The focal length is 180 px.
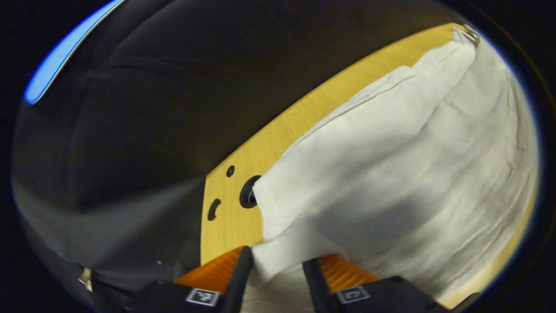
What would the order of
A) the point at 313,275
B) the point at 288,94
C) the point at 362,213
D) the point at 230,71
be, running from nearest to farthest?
1. the point at 313,275
2. the point at 362,213
3. the point at 230,71
4. the point at 288,94

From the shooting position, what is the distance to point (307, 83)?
0.937ft

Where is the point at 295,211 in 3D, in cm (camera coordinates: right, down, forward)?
(1.8, 6.5, 17.7)

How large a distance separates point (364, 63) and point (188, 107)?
32.5cm

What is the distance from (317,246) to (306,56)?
0.916ft

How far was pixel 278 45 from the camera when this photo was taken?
0.20 metres

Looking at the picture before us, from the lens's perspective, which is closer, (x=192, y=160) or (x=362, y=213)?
(x=362, y=213)

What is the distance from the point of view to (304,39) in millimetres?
203

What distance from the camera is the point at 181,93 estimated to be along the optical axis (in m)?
0.21

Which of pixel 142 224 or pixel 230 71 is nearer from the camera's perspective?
pixel 230 71

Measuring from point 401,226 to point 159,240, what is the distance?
0.53 meters

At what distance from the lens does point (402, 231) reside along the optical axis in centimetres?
10.2

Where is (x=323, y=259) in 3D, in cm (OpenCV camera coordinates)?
(3.2, 7.8, 9.8)

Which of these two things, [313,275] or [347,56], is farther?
[347,56]

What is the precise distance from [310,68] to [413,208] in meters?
0.27

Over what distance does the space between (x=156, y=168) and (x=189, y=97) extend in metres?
0.18

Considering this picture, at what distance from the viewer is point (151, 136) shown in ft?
0.77

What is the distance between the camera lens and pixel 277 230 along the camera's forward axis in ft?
0.57

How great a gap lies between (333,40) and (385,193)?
258 mm

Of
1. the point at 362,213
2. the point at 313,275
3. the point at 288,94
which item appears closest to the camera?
the point at 313,275

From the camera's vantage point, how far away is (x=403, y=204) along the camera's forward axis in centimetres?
11.3

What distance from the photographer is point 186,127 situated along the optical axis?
26.0cm

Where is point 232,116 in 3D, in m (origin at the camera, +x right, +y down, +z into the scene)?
(-0.077, -0.079, 0.288)
